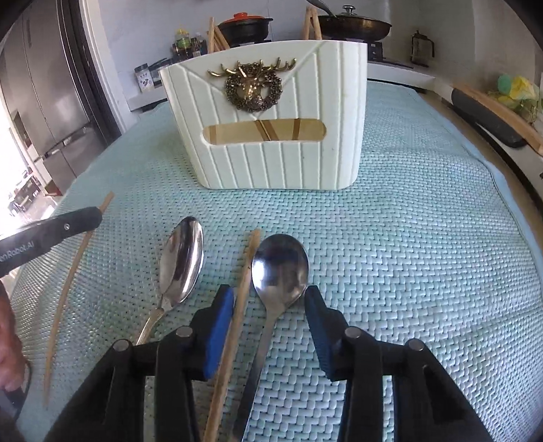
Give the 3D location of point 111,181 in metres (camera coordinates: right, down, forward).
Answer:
(-0.252, -0.066, 0.274)

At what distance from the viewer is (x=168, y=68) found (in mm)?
118

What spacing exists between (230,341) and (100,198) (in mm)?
282

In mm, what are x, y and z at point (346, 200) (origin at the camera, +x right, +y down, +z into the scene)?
(64, -18, 180)

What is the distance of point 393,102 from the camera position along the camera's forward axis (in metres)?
0.354

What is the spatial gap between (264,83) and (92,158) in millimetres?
1048

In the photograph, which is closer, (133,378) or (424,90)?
(133,378)

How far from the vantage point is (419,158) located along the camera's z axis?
208 millimetres

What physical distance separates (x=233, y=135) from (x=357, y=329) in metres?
0.153

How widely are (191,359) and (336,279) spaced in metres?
0.100

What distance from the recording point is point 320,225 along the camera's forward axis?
16.2 centimetres

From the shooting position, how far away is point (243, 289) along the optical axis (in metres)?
0.133

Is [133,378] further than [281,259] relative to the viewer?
No

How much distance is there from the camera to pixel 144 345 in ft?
0.212

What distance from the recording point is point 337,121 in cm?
13.6

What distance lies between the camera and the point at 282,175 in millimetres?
181

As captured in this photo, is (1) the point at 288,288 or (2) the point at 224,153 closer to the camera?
(1) the point at 288,288

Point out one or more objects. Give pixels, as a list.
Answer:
- dark lidded frying pan [353,22]
- tall steel-grey fridge [47,103]
